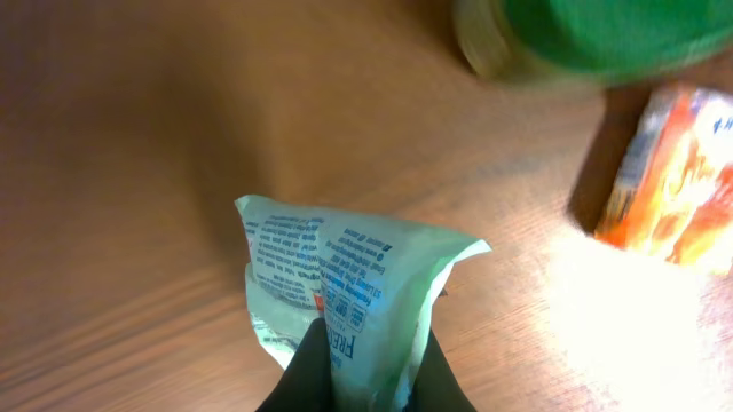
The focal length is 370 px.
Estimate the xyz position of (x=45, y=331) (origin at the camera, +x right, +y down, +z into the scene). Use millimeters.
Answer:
(-181, 72, 209)

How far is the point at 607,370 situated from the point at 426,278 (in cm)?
20.1

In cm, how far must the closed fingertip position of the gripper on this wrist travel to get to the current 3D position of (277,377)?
14.2

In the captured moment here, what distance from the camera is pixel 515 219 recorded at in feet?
0.623

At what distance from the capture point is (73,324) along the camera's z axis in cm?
20.8

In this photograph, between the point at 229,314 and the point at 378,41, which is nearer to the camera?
the point at 378,41

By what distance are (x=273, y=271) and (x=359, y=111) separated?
0.099 m

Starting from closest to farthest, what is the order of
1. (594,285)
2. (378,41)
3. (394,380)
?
1. (394,380)
2. (378,41)
3. (594,285)

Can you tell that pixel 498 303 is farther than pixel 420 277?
Yes

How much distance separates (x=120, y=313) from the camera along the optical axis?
20.6 centimetres

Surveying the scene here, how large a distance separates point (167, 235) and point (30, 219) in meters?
0.074

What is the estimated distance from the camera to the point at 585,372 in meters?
0.206

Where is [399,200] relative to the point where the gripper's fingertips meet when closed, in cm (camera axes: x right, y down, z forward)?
(1.8, -3.7, 9.5)

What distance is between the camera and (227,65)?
0.179m

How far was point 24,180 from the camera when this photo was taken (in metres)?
0.192

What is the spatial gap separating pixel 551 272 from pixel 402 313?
0.518 ft

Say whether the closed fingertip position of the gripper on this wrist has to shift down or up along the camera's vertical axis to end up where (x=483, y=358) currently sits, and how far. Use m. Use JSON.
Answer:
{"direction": "down", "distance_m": 0.051}

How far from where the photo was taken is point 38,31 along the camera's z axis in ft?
0.585

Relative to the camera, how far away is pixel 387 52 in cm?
17.6

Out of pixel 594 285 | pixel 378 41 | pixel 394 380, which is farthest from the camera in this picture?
pixel 594 285

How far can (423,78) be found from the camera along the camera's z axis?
0.583 feet

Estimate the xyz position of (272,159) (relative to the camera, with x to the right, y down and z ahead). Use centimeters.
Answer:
(-4.6, -2.3, 18.7)

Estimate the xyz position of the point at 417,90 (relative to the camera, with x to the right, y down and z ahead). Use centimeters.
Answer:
(2.6, -5.5, 17.9)

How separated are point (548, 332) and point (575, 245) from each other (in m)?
0.050

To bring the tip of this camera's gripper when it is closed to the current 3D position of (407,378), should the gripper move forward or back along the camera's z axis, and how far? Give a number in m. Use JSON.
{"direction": "back", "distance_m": 0.031}

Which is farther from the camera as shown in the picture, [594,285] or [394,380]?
[594,285]

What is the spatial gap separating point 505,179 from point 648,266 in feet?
0.298
